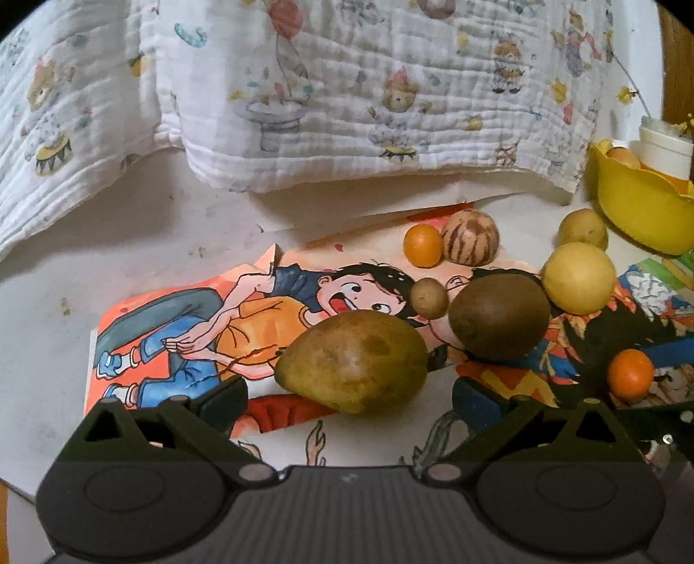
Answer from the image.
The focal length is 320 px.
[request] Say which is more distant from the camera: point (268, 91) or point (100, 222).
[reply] point (100, 222)
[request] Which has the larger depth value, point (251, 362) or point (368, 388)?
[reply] point (251, 362)
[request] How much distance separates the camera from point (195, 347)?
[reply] 0.197 meters
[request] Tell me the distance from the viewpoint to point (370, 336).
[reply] 0.140 meters
